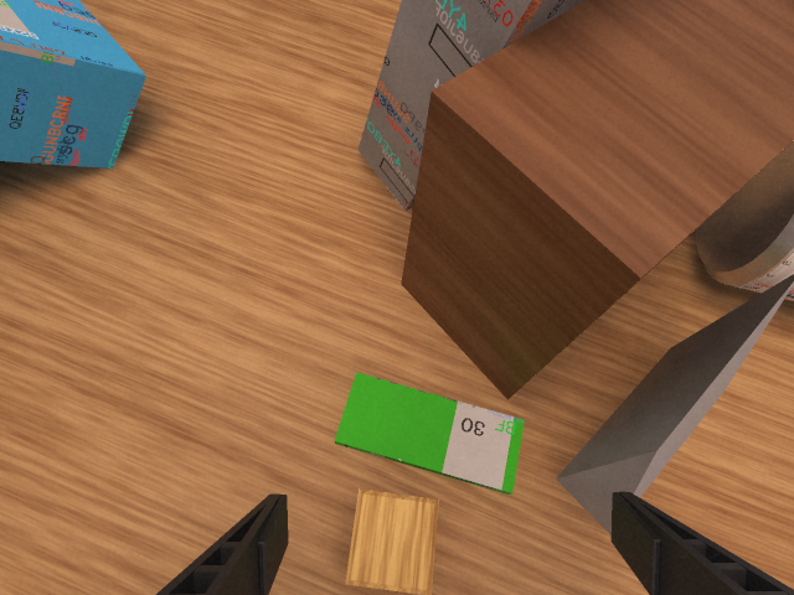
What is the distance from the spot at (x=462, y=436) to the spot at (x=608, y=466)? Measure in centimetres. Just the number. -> 5
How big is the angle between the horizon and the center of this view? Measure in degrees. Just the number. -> 65
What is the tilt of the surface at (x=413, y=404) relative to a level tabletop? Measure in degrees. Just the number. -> 0
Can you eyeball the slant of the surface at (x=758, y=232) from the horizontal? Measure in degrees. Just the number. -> 90
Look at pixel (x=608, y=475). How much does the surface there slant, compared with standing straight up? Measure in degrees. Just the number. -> 0
